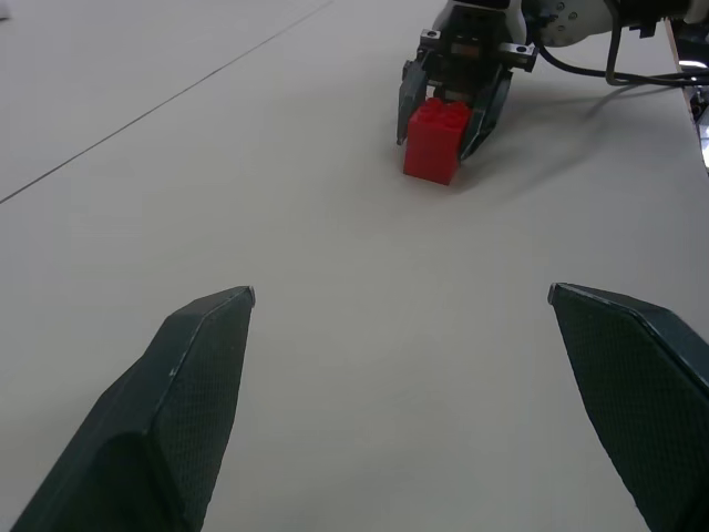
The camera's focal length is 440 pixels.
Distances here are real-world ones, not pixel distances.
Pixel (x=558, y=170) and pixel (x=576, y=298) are 22.8 cm apart.
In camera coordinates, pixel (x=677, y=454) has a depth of 6.2 cm.
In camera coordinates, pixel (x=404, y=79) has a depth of 28.2 cm.
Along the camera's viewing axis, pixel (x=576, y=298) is 9.0 cm out.
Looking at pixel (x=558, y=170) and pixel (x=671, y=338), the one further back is pixel (x=558, y=170).
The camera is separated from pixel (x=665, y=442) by 6.4 cm.
